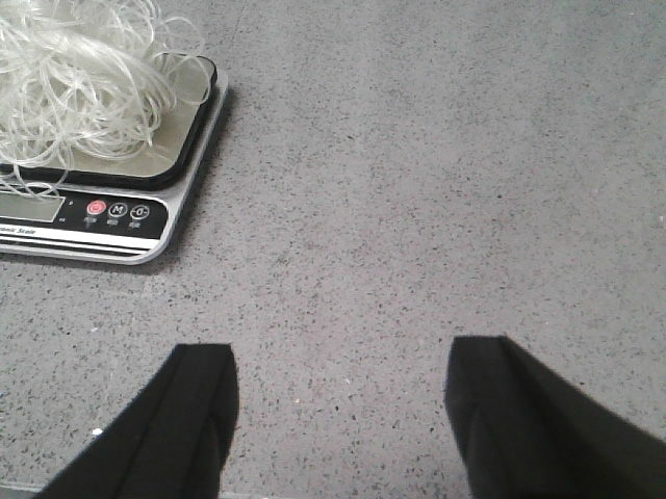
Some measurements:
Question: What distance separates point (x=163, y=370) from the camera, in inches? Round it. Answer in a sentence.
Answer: The z-distance from the camera to point (x=163, y=370) is 4 inches.

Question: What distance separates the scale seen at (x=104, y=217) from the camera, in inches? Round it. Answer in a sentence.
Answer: The z-distance from the camera to the scale seen at (x=104, y=217) is 13 inches.

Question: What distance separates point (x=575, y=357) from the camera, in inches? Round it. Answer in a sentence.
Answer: The z-distance from the camera to point (x=575, y=357) is 12 inches.

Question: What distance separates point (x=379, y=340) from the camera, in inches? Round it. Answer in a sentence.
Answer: The z-distance from the camera to point (x=379, y=340) is 12 inches.

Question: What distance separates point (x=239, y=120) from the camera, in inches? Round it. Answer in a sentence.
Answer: The z-distance from the camera to point (x=239, y=120) is 17 inches.

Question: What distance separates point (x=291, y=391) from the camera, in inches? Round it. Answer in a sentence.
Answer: The z-distance from the camera to point (x=291, y=391) is 11 inches.

